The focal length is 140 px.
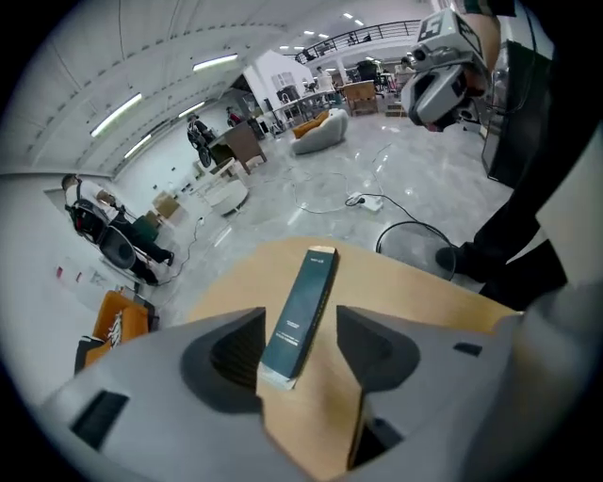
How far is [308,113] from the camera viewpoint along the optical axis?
3.54 meters

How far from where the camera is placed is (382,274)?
16.7 cm

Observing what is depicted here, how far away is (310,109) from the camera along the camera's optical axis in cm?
351.6

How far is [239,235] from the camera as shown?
113.2 centimetres

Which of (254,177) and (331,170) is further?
(254,177)

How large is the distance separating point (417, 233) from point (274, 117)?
17.488ft

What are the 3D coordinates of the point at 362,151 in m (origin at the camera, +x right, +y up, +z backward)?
(0.659, 0.981, -1.344)

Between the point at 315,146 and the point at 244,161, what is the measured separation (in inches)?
43.37

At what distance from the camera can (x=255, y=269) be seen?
249mm

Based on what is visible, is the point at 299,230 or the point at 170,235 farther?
the point at 170,235

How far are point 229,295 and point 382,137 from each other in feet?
7.15

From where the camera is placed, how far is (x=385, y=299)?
14.8 cm

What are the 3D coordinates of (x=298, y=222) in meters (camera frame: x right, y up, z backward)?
(-0.026, 0.123, -0.974)

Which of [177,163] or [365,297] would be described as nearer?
[365,297]

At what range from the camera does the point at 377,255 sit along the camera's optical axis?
185 mm

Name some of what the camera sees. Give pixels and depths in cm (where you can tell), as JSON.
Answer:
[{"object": "carton", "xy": [306, 297]}, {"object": "bin", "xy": [414, 246], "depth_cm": 59.1}]

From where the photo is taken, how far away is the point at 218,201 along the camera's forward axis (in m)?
1.30

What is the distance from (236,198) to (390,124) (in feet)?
8.36
